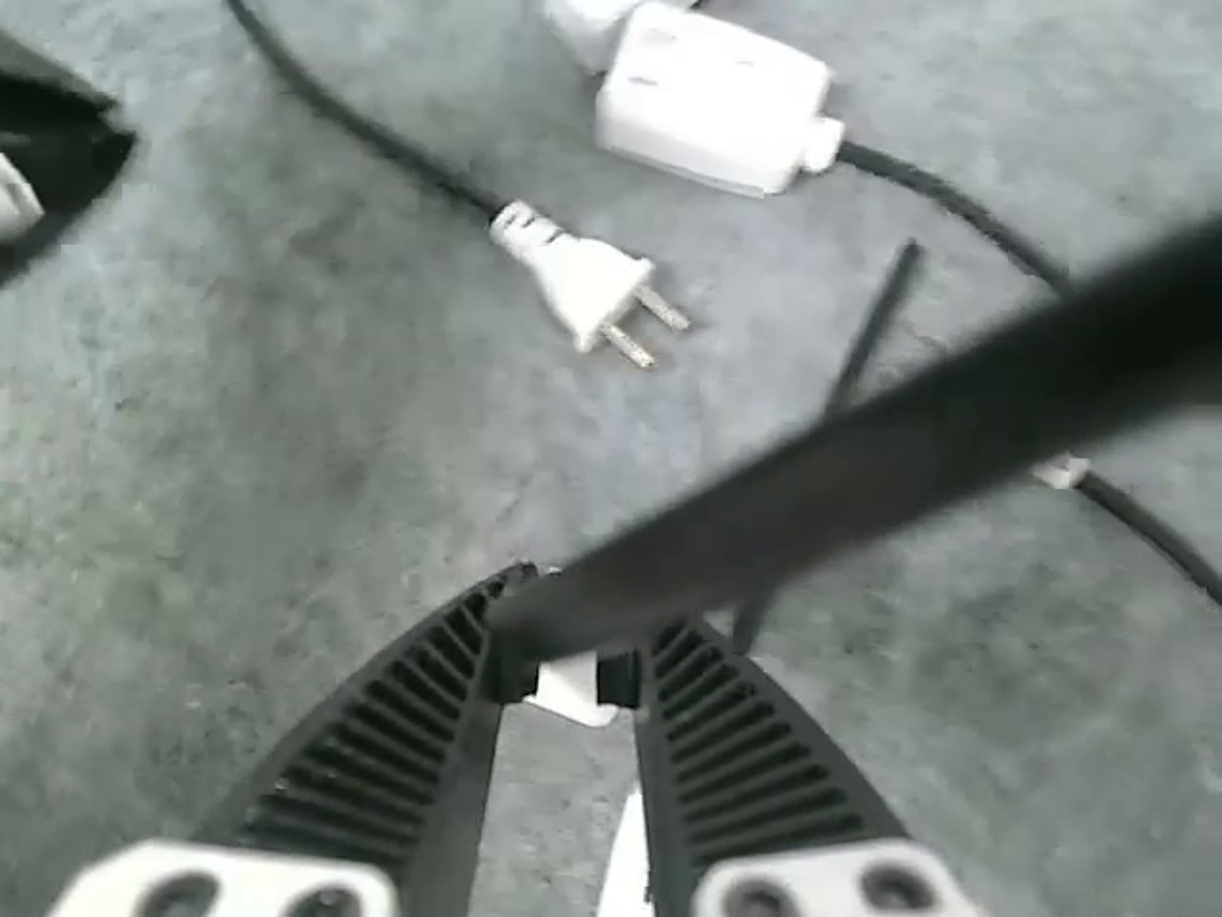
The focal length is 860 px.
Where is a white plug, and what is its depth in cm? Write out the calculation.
Position in the image: (707, 100)
Edges: (612, 68), (838, 143)
Apparent size = sqrt((838 - 612)^2 + (143 - 68)^2) = 238 px
Physical size: about 5.7 cm
Depth = focal length * physical size / apparent size = 860 * 5.7 / 238 = 20.6 cm
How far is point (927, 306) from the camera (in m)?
0.213
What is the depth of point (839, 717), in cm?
19.8
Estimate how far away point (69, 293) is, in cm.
22.2
